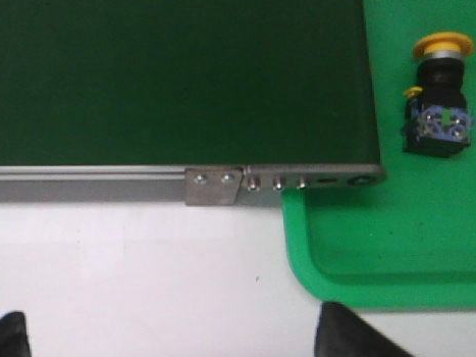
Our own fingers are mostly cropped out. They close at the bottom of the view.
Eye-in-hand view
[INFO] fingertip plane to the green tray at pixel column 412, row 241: 20.7 cm.
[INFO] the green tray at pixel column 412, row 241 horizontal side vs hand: Right.
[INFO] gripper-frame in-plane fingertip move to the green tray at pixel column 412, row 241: 15.5 cm to the right, 6.6 cm down.
